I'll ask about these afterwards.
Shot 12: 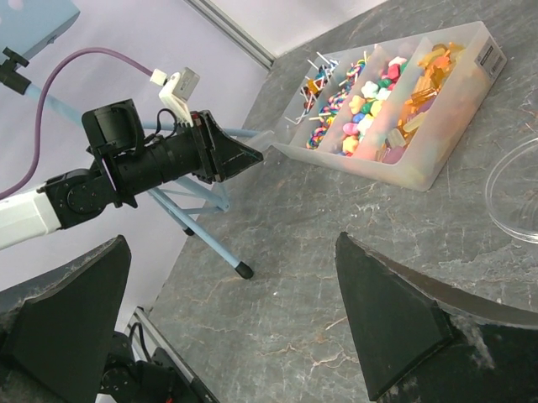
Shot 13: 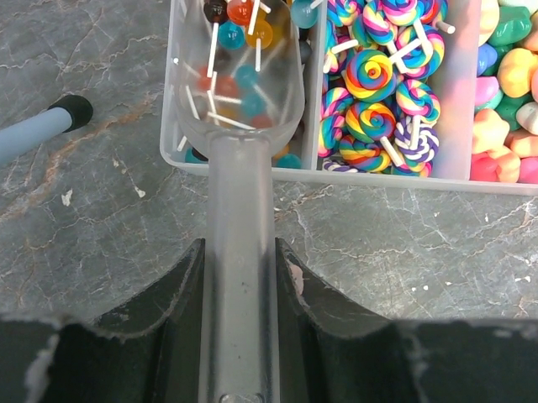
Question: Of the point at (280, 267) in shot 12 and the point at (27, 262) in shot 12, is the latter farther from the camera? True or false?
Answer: true

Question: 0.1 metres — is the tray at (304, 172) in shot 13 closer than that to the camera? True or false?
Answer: false

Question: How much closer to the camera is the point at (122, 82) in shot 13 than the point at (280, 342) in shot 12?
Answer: 0.223 metres

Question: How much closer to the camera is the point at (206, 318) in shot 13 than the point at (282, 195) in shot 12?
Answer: 0.486 metres

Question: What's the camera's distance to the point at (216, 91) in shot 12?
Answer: 0.926 metres

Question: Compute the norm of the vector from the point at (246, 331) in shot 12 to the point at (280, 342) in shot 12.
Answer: 0.073 metres

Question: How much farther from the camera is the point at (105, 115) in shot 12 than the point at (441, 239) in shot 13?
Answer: 0.193 metres

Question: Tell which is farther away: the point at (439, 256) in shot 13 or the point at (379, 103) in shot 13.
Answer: the point at (439, 256) in shot 13

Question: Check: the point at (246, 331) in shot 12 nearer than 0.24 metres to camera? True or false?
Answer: false

